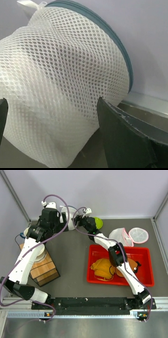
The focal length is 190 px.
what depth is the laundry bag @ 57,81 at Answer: 0.16 m
